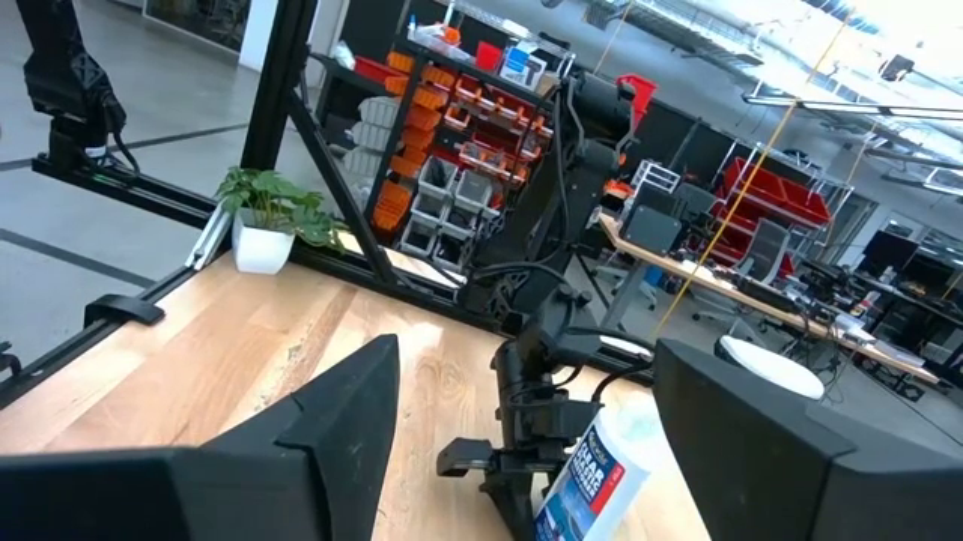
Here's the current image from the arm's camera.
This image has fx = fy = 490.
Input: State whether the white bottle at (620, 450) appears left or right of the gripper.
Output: right
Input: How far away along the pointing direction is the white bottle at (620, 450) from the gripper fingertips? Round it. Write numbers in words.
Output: seven inches
